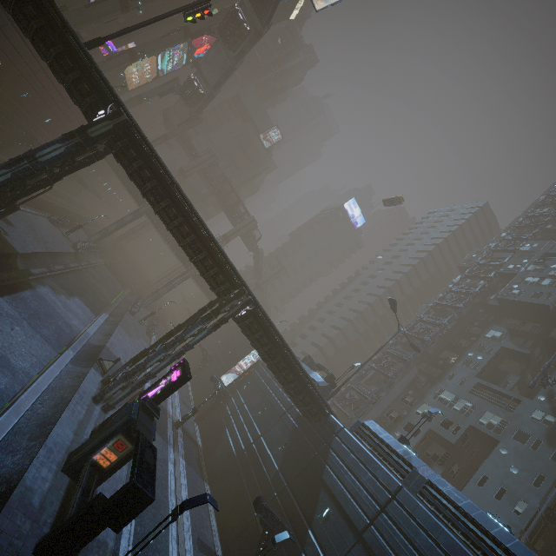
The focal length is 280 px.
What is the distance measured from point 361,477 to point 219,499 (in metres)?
12.5

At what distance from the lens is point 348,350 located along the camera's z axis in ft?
199

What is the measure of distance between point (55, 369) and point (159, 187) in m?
13.0

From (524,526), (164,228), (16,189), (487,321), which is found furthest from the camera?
(164,228)

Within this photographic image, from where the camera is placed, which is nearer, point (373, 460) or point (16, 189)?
point (16, 189)

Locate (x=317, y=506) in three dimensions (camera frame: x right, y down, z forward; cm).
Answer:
(263, 1519, 1852)

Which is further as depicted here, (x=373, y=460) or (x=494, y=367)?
(x=494, y=367)

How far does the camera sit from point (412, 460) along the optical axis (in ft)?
59.7

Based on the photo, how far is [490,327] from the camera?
132 ft

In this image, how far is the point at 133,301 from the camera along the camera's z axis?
47.1 m

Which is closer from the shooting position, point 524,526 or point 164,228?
point 524,526

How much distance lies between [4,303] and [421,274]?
71363 mm

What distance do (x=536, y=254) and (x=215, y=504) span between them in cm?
5418

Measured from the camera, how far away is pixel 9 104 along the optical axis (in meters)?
28.7

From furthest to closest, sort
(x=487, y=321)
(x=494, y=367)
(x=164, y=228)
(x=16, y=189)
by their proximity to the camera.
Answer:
(x=164, y=228), (x=487, y=321), (x=494, y=367), (x=16, y=189)

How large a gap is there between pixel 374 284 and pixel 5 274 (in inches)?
2537

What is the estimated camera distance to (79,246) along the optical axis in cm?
3753

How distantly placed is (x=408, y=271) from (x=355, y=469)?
179 ft

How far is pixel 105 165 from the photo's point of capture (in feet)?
188

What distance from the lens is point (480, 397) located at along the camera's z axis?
3369cm

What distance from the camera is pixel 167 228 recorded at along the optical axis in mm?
18594

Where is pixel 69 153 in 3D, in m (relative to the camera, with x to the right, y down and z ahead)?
(-12.04, -7.18, 16.02)

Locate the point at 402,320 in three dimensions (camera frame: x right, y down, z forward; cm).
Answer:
(3021, 1021, 6738)
